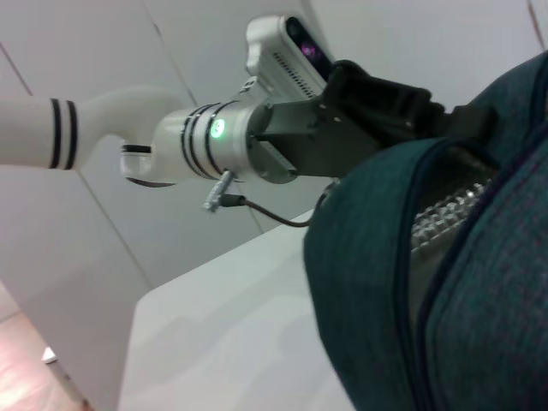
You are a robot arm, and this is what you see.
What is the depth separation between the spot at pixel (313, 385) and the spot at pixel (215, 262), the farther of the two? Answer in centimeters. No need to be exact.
~30 centimetres
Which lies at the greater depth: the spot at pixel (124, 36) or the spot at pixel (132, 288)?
the spot at pixel (132, 288)
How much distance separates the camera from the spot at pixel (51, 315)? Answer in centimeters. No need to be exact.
~145 centimetres
